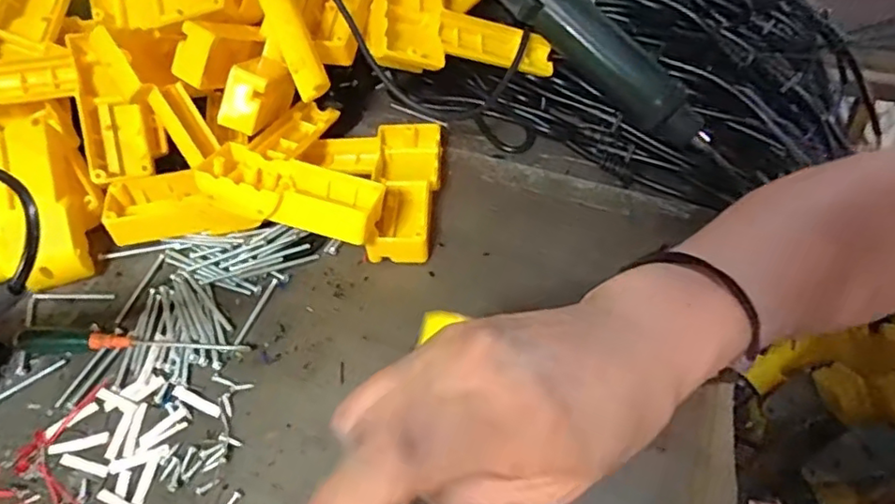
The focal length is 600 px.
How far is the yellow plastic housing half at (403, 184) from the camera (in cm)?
44.0
